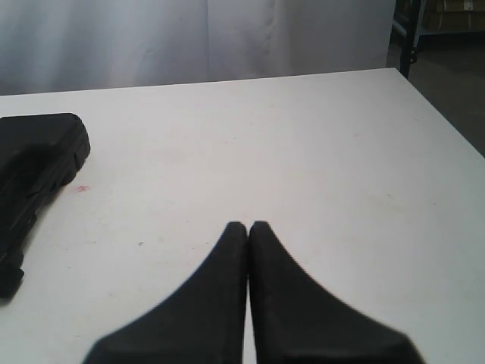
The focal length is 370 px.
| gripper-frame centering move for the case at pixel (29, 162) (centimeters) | 23.2 left, 6.7 down |
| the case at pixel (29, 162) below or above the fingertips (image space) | above |
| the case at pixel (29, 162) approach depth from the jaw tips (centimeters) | 29.4 |
